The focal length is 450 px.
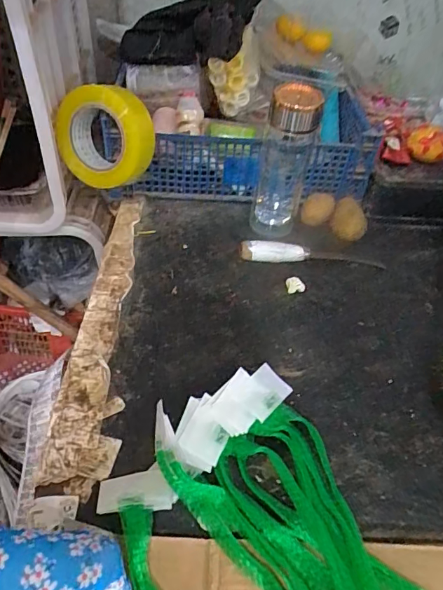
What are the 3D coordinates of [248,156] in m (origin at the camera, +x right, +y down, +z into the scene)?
(0.037, -0.189, 0.616)

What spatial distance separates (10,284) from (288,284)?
0.400 meters

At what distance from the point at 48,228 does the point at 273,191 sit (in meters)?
0.335

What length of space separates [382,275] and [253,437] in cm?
29.9

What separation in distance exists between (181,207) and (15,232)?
0.256m

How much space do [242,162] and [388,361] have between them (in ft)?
1.068

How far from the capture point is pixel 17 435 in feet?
2.592

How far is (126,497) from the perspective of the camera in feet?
1.229

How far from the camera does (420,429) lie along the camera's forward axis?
0.453m

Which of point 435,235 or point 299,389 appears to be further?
point 435,235

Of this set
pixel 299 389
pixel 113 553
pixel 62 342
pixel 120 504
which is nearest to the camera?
pixel 113 553

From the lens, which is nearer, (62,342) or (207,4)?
(207,4)

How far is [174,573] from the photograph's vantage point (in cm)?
34.8

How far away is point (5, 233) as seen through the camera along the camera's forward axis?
0.681m

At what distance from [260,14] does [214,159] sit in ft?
0.846

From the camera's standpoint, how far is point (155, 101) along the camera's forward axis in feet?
2.208

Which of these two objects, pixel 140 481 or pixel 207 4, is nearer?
pixel 140 481

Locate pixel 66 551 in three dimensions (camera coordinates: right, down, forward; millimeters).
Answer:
(-99, 164, 288)

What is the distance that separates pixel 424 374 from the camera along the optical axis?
0.499 m

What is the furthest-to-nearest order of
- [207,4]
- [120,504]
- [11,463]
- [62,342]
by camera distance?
[62,342] > [11,463] > [207,4] > [120,504]

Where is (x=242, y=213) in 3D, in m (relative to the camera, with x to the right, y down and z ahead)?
(0.030, -0.119, 0.655)

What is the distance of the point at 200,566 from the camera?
1.153 ft

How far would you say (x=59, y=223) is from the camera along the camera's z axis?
665 millimetres
